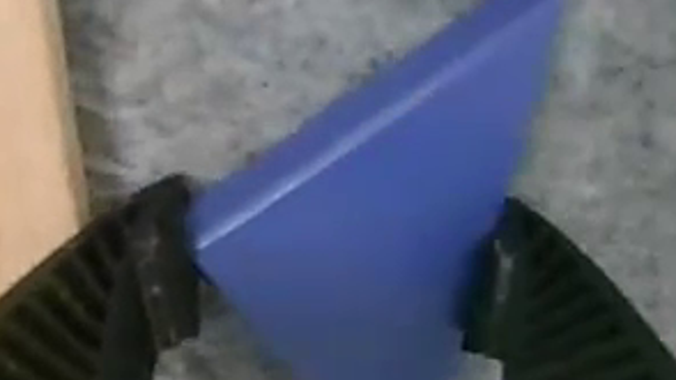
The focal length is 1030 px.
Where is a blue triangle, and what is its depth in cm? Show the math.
Position in the image: (341, 242)
Endpoints: (255, 158), (487, 232)
Apparent size = √((487 - 255)² + (232 - 158)²) = 244 px
Real size ≈ 2.7 cm
Distance from the camera = focal length × real size / apparent size = 1030 × 2.7 / 244 = 11.4 cm
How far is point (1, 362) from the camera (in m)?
0.094
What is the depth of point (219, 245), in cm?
11.3
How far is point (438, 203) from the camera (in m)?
0.114
